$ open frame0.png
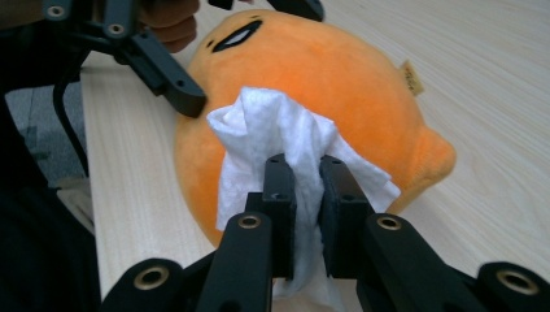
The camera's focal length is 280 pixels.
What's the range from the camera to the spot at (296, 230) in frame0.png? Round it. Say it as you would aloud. Eight centimetres.
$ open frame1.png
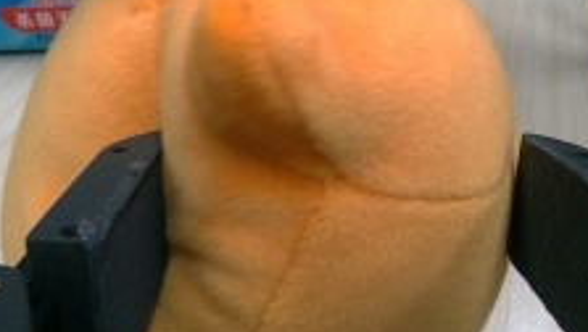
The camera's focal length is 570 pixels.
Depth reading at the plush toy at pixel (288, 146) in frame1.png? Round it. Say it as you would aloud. Seven centimetres.
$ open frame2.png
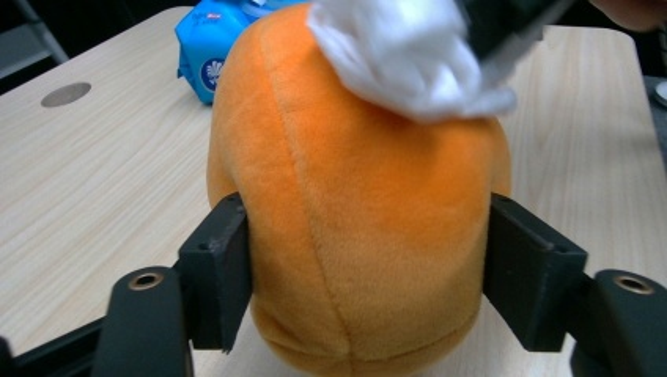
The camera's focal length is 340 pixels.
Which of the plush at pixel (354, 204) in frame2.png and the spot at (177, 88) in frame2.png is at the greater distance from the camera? The spot at (177, 88) in frame2.png.
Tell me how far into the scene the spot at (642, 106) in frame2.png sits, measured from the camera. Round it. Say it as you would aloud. Twenty-four centimetres.
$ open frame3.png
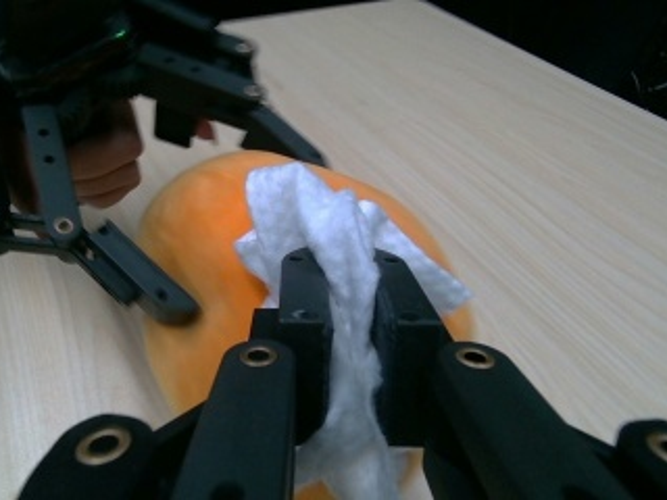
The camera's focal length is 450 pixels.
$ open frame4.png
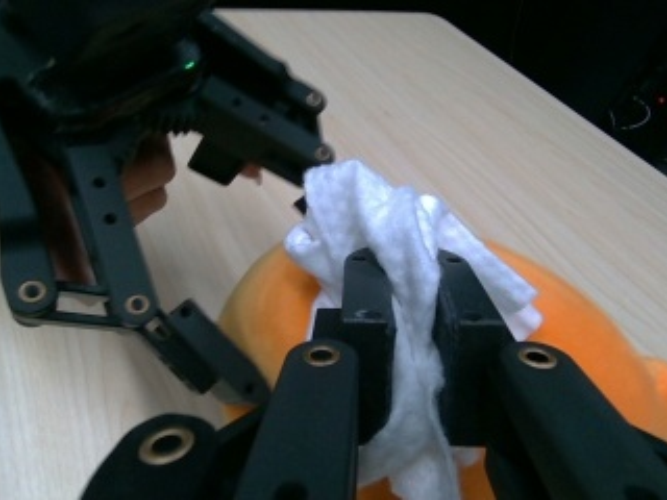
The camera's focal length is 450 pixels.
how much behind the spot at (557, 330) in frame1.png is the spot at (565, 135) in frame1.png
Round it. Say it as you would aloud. Six centimetres.
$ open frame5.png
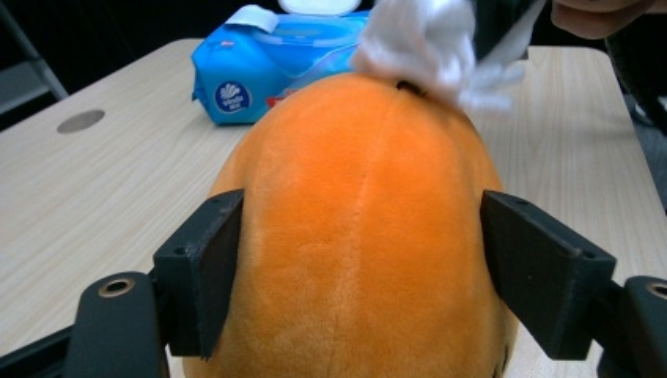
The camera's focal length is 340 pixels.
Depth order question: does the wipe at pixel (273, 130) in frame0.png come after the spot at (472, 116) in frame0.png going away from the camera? No.
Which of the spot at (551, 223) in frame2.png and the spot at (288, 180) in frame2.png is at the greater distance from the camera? The spot at (551, 223) in frame2.png.
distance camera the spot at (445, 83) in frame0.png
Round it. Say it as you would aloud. Twenty-six centimetres.
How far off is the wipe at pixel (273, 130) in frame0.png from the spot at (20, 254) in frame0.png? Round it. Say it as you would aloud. Twenty-five centimetres.
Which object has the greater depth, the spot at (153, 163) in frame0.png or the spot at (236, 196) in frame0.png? The spot at (153, 163) in frame0.png.
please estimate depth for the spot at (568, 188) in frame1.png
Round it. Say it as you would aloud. Eight centimetres.
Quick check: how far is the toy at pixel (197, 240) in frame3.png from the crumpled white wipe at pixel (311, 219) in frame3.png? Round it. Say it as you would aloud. Four centimetres.
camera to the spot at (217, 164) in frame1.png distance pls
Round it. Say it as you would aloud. Eight centimetres.
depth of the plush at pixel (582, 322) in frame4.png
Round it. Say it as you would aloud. Eleven centimetres.
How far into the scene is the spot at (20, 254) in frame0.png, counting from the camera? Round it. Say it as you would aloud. Twenty-two centimetres.
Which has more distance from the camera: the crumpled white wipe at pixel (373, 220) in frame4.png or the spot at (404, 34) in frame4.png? The spot at (404, 34) in frame4.png.
